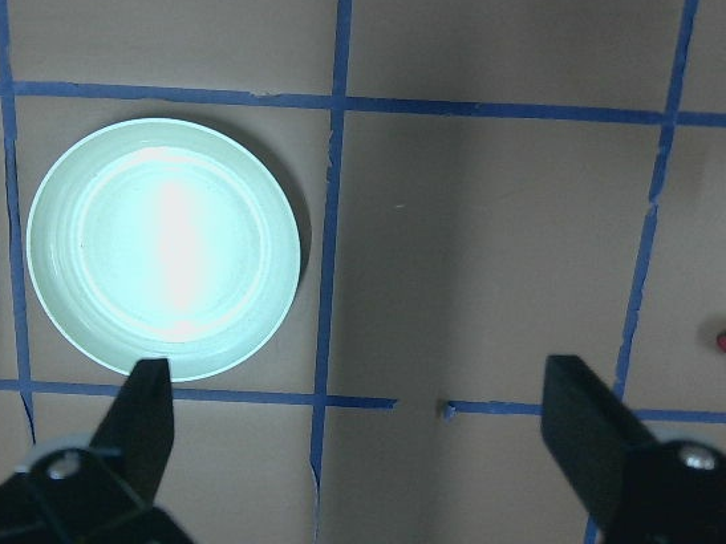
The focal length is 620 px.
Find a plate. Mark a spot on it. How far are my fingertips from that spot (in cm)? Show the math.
Where the fingertips would meet: at (356, 373), depth ~ 15.9 cm
Plate: at (163, 251), depth ~ 46.6 cm
Ahead = object depth - fingertip depth = 46.6 - 15.9 = 30.7 cm
Right of the fingertips ~ -12.3 cm
Down from the fingertips ~ -1.7 cm
Total distance = sqrt(ahead**2 + right**2 + down**2) = sqrt(30.7**2 + (-12.3)**2 + (-1.7)**2) = 33.1 cm
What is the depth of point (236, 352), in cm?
47.0
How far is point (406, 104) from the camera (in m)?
0.443
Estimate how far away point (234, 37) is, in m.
0.434
